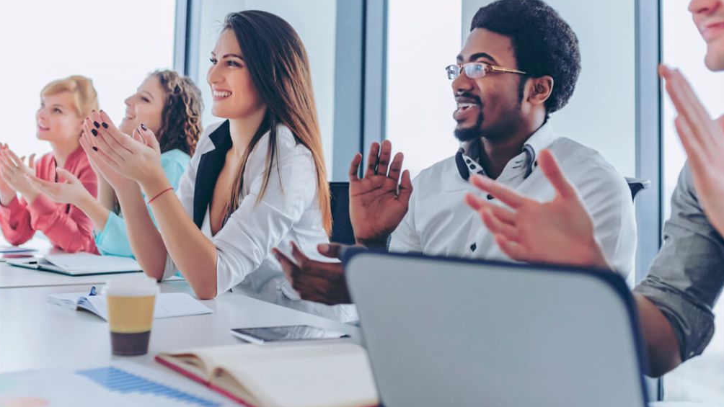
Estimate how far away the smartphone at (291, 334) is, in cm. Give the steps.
Edge pixels: (235, 337), (344, 331)
Real size across the view ≈ 18.1 cm
Size in pixels = √((344 - 235)² + (337 - 331)²) = 109 px
Focal length ≈ 780 px
Depth = focal length · real size / size in pixels = 780 · 18.1 / 109 = 129.5 cm
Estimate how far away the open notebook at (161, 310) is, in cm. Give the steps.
Edge pixels: (63, 307), (206, 305)
Real size across the view ≈ 28.3 cm
Size in pixels = √((206 - 63)² + (307 - 305)²) = 143 px
Depth = focal length · real size / size in pixels = 780 · 28.3 / 143 = 154.4 cm
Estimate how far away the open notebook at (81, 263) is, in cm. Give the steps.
Edge pixels: (6, 262), (139, 266)
Real size across the view ≈ 37.6 cm
Size in pixels = √((139 - 6)² + (266 - 262)²) = 133 px
Depth = focal length · real size / size in pixels = 780 · 37.6 / 133 = 220.5 cm
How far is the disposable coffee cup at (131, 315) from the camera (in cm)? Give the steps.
Edge pixels: (131, 275), (131, 356)
Real size across the view ≈ 12.0 cm
Size in pixels = 356 - 275 = 81 px
Depth = focal length · real size / size in pixels = 780 · 12.0 / 81 = 115.6 cm
